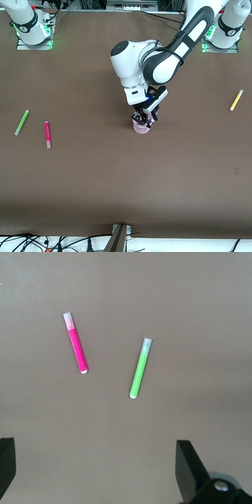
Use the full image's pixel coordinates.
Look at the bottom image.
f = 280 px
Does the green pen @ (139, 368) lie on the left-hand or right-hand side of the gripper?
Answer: right
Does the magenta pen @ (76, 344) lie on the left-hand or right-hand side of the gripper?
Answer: left
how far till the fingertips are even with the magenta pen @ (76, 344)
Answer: ~41.7 centimeters
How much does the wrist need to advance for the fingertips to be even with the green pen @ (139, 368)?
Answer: ~40.9 centimeters
